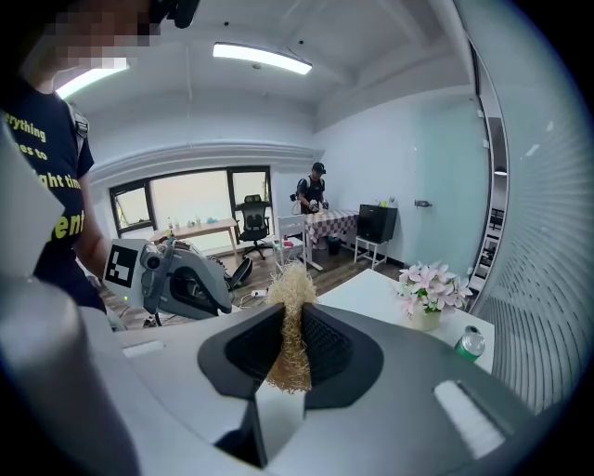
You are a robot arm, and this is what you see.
Range to the scrubber at (290, 349) (feet)? Leave out the unit. 0.3
the spot at pixel (383, 165) further from lens than the spot at pixel (248, 109)
Answer yes or no. no
Distance of the spot at pixel (279, 144) from the lens (feet)? Leave out the unit. 7.8
At what distance from the camera does the spot at pixel (360, 197) appear (feet)? Leave out the unit. 7.6
Which is nearer to us in this shot, the spot at pixel (207, 192) or the spot at pixel (252, 325)? spot at pixel (252, 325)
I'd like the distance from the camera to the spot at pixel (231, 191). Measure in feet. Leave out the unit. 9.2
